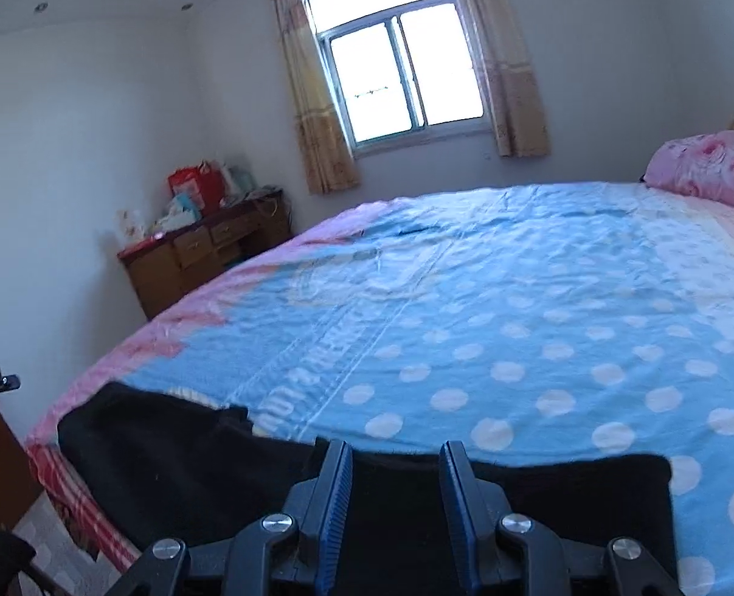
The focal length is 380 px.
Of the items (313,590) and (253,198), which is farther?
(253,198)

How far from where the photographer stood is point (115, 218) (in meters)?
1.996

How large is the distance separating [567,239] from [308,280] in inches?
19.38

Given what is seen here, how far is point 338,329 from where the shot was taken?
485 mm

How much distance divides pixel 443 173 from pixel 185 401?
7.313 feet

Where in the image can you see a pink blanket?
(723,165)

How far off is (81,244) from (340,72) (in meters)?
2.034

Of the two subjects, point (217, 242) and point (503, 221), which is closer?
point (503, 221)

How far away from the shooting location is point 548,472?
157mm

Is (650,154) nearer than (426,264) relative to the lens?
No

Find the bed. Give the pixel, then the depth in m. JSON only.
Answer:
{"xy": [510, 326], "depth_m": 0.372}

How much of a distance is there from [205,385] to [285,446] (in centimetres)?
20.8

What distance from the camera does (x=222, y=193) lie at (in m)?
2.565

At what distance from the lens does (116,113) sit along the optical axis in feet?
6.410

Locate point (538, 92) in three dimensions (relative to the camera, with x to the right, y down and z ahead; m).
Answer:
(0.962, -1.254, 1.799)

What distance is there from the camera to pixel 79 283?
1752 mm

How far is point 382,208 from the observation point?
143.0 centimetres

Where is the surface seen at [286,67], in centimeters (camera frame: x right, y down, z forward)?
(-58.5, -165.7, 225.5)

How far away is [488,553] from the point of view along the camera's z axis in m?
0.060
